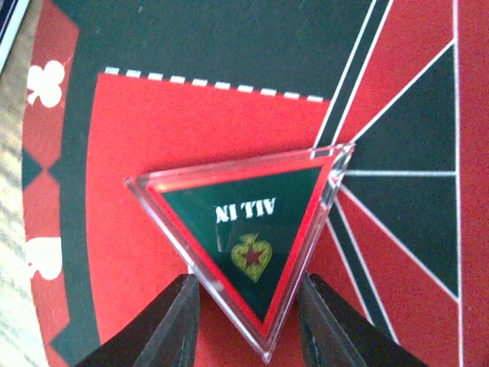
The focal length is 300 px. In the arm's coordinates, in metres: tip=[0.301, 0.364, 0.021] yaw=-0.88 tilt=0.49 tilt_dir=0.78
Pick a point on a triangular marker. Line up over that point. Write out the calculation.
Triangular marker: pixel (243, 221)
Spot straight below the gripper: (247, 291)
Error right in the picture ≈ -0.001 m
Error up in the picture ≈ 0.022 m
Picture right, in the arm's axes = (cos(yaw), sin(yaw)) = (cos(-0.88), sin(-0.88)) = (0.637, -0.771)
Picture up, in the arm's axes = (-sin(yaw), cos(yaw)) = (0.771, 0.637)
Move = error right * picture right + error up * picture up = -0.001 * (0.637, -0.771) + 0.022 * (0.771, 0.637) = (0.016, 0.015) m
Goal = tip + move = (0.301, 0.364) + (0.016, 0.015) = (0.317, 0.379) m
Length of the move = sqrt(0.016^2 + 0.015^2) = 0.022 m
Already lined up (within 0.02 m)? 0.022 >= 0.02, so no
